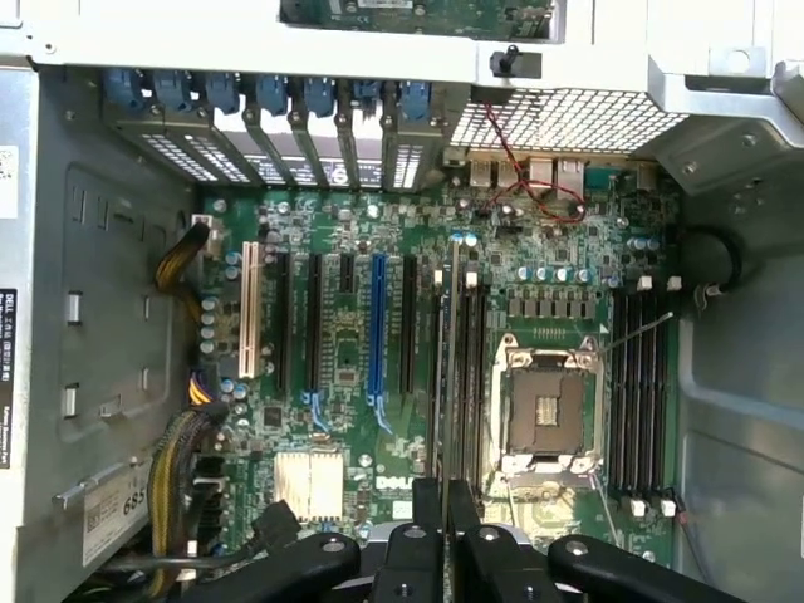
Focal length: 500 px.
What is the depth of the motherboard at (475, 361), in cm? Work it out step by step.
Real size ≈ 32.1 cm
Endpoints: (199, 357), (674, 364)
Size in pixels = √((674 - 199)² + (364 - 357)²) = 475 px
Depth = focal length × real size / size in pixels = 500 × 32.1 / 475 = 33.8 cm
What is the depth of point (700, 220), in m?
0.319
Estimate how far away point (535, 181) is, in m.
0.303
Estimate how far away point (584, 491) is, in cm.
33.5
